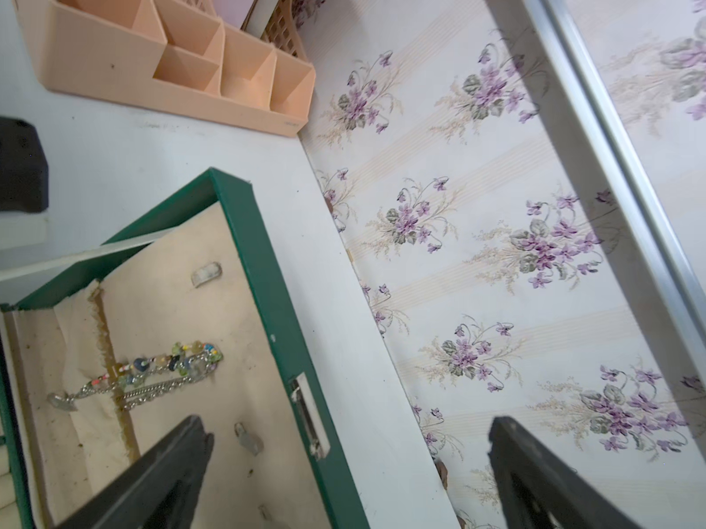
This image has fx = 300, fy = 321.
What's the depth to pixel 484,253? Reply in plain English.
The picture puts pixel 484,253 at a depth of 458 millimeters.
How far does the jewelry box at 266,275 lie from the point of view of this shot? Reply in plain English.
The picture puts the jewelry box at 266,275 at a depth of 143 millimeters.
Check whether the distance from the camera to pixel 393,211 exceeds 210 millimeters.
yes
